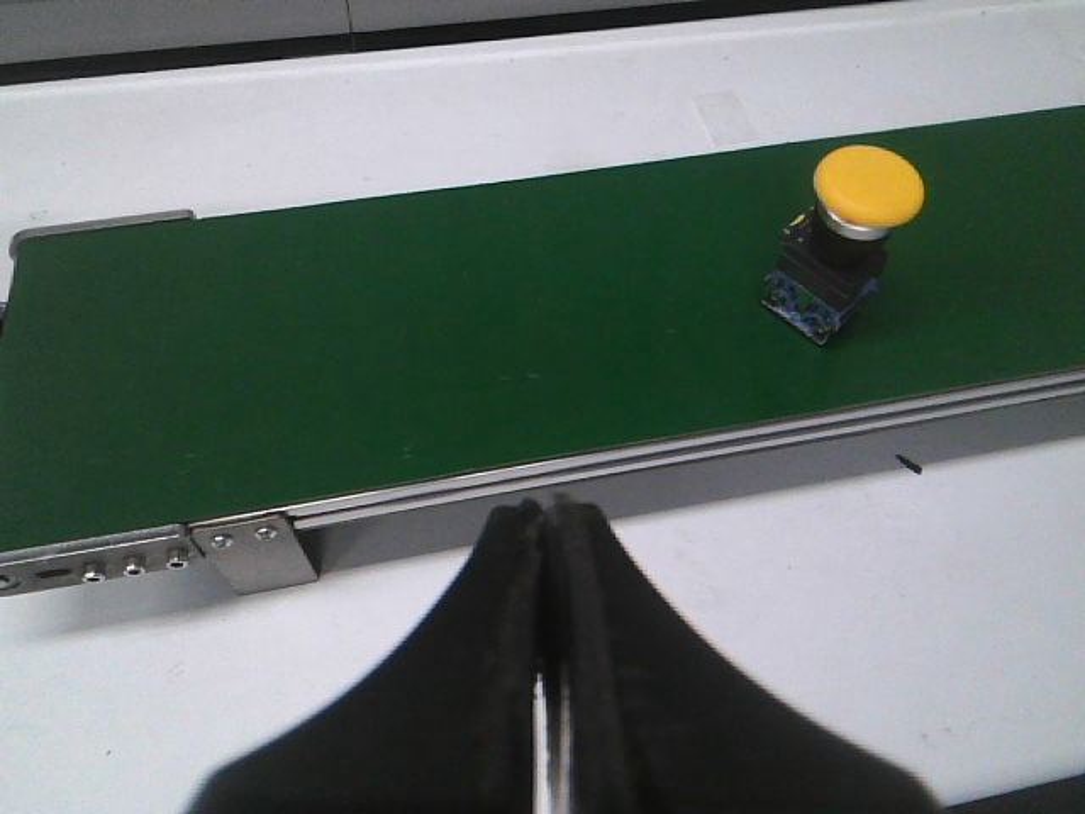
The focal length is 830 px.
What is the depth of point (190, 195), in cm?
48.1
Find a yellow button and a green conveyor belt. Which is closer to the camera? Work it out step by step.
Yellow button: pixel (865, 185), depth ≈ 29.5 cm
Green conveyor belt: pixel (221, 365), depth ≈ 33.6 cm
Depths: 29.5 < 33.6
Answer: yellow button
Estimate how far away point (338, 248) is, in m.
0.37
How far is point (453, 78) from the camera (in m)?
0.55
